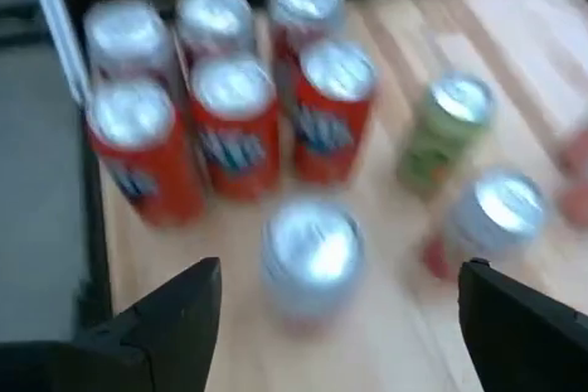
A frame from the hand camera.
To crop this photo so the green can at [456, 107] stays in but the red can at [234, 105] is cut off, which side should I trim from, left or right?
Left.

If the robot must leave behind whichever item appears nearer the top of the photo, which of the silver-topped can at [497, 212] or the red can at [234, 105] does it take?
The silver-topped can.

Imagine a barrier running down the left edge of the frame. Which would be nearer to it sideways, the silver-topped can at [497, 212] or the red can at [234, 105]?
The red can.

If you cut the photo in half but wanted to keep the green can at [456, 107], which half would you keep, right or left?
Right.

